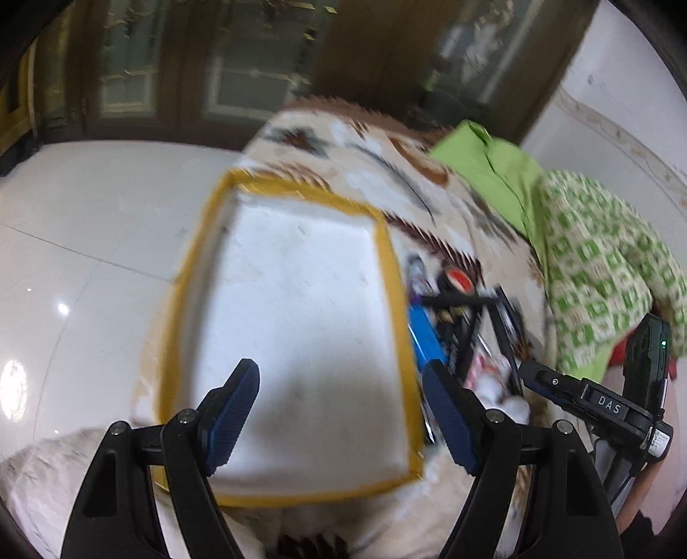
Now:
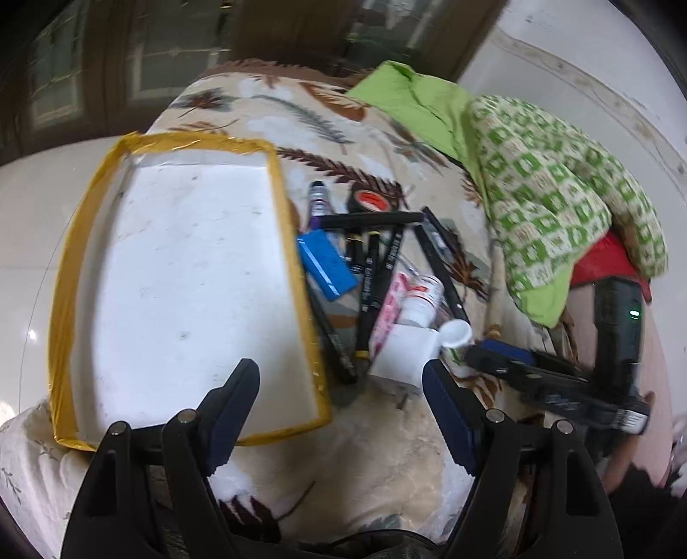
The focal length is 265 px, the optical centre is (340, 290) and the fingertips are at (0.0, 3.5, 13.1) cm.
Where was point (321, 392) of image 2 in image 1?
[419, 455]
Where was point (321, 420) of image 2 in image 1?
[411, 475]
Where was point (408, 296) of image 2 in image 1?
[484, 373]
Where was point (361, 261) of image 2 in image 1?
[448, 338]
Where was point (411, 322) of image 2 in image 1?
[484, 397]
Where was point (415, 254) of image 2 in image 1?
[488, 333]
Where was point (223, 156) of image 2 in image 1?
[331, 214]
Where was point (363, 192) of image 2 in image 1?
[453, 270]
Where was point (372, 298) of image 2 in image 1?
[457, 373]
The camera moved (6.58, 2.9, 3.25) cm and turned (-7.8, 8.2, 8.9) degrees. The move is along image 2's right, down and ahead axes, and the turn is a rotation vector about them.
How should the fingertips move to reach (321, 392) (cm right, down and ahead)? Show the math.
Match in image 1: (419, 455)
Lens distortion: too large to triangulate
Estimated depth: about 16.8 cm
Right of the camera: about -1.3 cm
Down from the camera: about 6.8 cm
From the fingertips = (right, down, depth) - fingertips = (-1.3, 6.8, 16.8) - (0.0, 3.5, 13.1) = (-1.3, 3.3, 3.7) cm
If I closed now, would that point be between the fingertips? no
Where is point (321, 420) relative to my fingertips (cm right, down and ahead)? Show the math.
Match in image 1: (411, 475)
Lens distortion: too large to triangulate
Estimated depth: about 15.9 cm
Right of the camera: about -1.3 cm
Down from the camera: about 8.5 cm
From the fingertips = (right, down, depth) - fingertips = (-1.3, 8.5, 15.9) - (0.0, 3.5, 13.1) = (-1.3, 5.0, 2.8) cm
If I closed now, would that point be between the fingertips? no
